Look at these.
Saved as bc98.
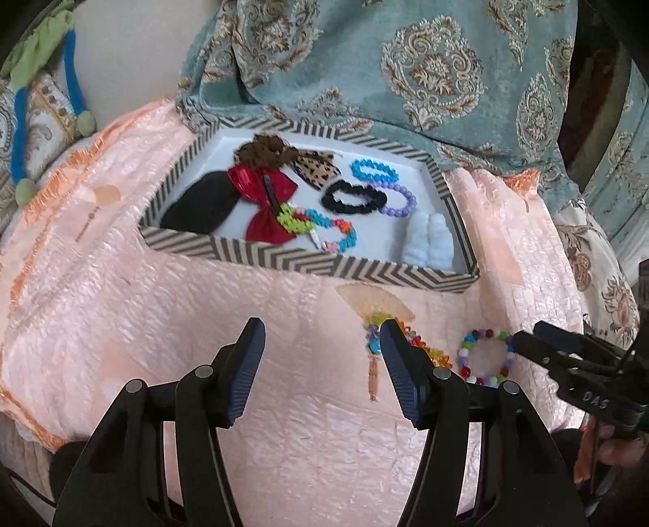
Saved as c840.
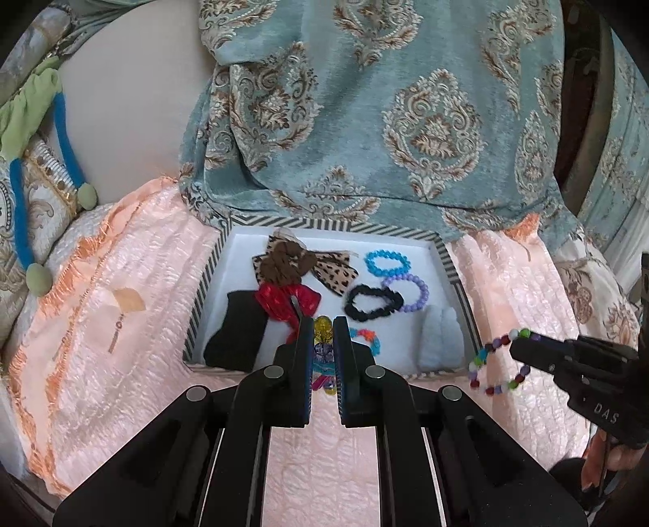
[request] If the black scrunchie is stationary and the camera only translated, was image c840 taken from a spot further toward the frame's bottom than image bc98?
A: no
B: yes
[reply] A
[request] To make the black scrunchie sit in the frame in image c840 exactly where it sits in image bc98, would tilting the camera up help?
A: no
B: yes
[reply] A
